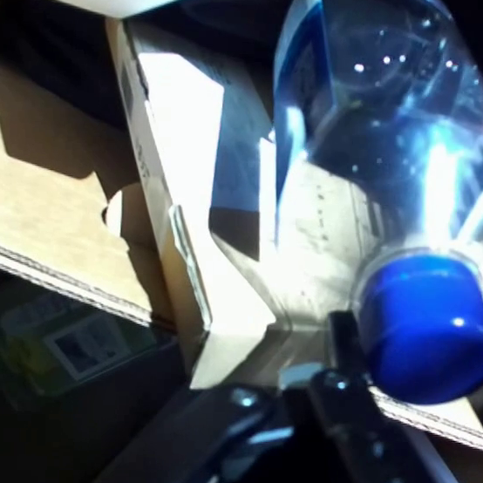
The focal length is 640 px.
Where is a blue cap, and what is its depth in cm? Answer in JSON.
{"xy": [430, 337], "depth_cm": 13.6}
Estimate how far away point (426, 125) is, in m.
0.16
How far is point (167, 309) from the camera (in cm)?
20.5
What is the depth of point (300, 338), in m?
0.18
